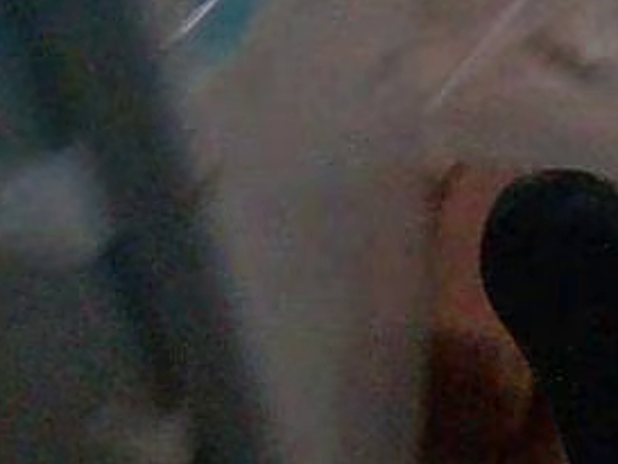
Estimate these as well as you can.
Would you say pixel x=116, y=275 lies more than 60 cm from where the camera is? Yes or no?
no
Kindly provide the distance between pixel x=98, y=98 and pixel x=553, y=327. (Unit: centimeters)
15.4
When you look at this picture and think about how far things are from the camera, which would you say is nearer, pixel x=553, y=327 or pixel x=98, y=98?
pixel x=553, y=327
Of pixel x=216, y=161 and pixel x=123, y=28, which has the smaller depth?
pixel x=123, y=28
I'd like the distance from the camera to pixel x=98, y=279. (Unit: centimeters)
27.3
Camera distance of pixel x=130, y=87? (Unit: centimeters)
22.3
